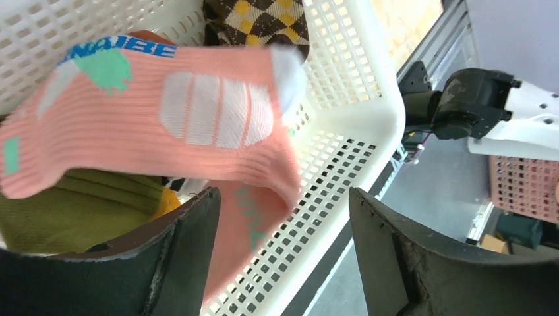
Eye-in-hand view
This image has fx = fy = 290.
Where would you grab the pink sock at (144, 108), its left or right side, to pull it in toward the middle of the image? right
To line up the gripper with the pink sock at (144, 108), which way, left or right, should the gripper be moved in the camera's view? left
